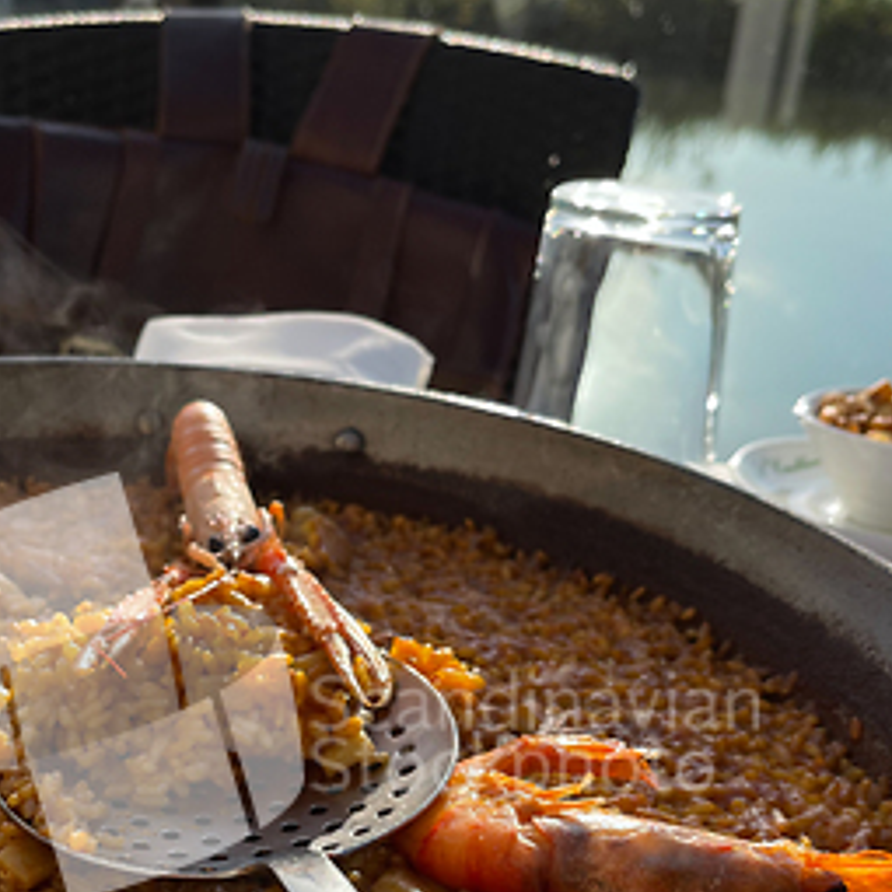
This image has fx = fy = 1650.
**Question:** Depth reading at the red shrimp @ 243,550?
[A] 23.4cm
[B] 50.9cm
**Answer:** B

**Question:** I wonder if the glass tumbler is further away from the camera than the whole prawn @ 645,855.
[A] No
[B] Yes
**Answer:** B

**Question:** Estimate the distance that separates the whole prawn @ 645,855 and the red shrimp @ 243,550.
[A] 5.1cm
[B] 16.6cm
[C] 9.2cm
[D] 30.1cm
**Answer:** B

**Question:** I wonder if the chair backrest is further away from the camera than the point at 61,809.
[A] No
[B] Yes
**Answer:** B

